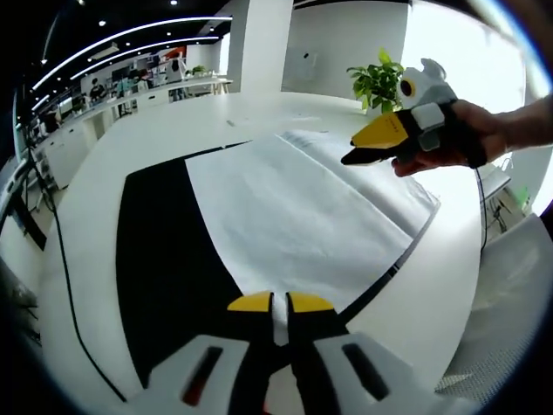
Camera distance of the plant @ x=379, y=80? Reply in plain English.

Along the camera's viewing axis, the plant @ x=379, y=80 is 58.7 cm out.

What's the z-distance of pixel x=246, y=65 from the camera? Reply in plain English.

Pixel x=246, y=65 lies at roughly 206.2 cm from the camera.

Is pixel x=188, y=154 nearer to the camera than pixel x=208, y=108, or the other way round? Reply in plain English.

Out of pixel x=208, y=108 and pixel x=188, y=154, closest to the camera is pixel x=188, y=154.

distance camera pixel x=380, y=263
Reply in plain English.

Judging by eye, pixel x=380, y=263 is 15.5 cm from the camera.

Which has the lower depth value, pixel x=352, y=203 or pixel x=143, y=127? Reply in plain English.

When pixel x=352, y=203 and pixel x=143, y=127 are compared by distance to the camera, the closer is pixel x=352, y=203.

Estimate the real-world distance between pixel x=308, y=68 and the plant @ x=379, y=80. Reply in plain English.

The plant @ x=379, y=80 lies at a distance from pixel x=308, y=68 of about 267.6 cm.

